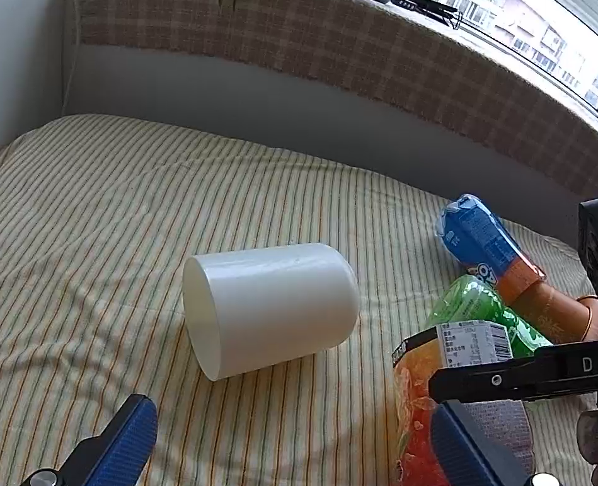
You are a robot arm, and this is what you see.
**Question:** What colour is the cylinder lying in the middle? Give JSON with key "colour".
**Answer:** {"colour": "white"}

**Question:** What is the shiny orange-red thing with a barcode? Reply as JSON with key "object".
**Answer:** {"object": "snack packet"}

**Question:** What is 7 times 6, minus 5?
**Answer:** It's 37

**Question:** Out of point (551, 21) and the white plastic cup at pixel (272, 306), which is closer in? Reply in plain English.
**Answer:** The white plastic cup at pixel (272, 306).

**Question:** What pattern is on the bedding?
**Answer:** The bedding has thin coloured stripes.

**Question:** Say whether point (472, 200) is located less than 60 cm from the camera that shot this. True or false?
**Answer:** true

